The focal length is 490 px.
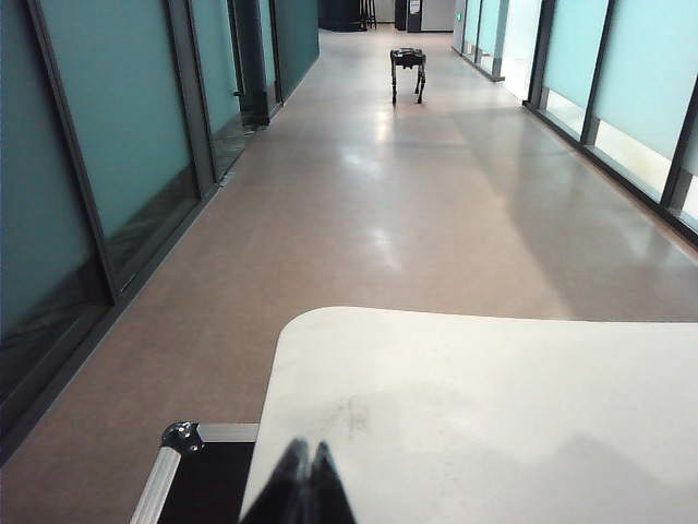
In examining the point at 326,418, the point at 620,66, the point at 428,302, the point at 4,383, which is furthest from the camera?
the point at 620,66

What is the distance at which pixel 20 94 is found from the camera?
1.32 meters

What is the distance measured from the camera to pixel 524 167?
10.602 ft

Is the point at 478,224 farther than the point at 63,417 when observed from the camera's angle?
Yes

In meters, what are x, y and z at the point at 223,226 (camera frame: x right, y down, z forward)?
(-0.678, -0.185, 2.480)

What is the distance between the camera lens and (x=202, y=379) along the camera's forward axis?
1.49 m

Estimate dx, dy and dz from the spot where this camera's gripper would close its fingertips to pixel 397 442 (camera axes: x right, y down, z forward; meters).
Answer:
(0.033, 0.069, 0.201)

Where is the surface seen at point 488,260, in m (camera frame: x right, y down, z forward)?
(0.560, -0.014, 2.136)

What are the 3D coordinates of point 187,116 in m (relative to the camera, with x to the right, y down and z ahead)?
(-0.855, -0.735, 2.481)

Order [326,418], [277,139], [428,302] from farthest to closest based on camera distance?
1. [277,139]
2. [428,302]
3. [326,418]

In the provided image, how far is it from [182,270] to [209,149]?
0.98 meters

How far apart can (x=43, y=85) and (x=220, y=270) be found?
2.996 feet

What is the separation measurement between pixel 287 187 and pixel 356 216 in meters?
0.61

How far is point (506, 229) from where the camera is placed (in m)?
2.41

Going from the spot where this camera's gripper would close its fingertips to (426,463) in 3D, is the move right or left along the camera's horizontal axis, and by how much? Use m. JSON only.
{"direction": "right", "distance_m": 0.048}

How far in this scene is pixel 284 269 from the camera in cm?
208.4

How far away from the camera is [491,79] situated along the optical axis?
5944 mm

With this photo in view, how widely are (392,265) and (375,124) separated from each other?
2437 millimetres

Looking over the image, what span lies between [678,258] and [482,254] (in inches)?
32.91

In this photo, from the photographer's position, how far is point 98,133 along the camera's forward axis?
1.72m

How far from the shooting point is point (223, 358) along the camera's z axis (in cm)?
157.3

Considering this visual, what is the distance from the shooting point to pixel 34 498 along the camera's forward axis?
1.14 meters

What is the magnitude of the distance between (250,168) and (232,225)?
3.001ft

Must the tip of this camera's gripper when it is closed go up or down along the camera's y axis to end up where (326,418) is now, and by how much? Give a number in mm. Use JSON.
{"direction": "down", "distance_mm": 60}

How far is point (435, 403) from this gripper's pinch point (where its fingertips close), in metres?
0.24

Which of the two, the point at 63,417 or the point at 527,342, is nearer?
the point at 527,342

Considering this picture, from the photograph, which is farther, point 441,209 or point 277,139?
point 277,139
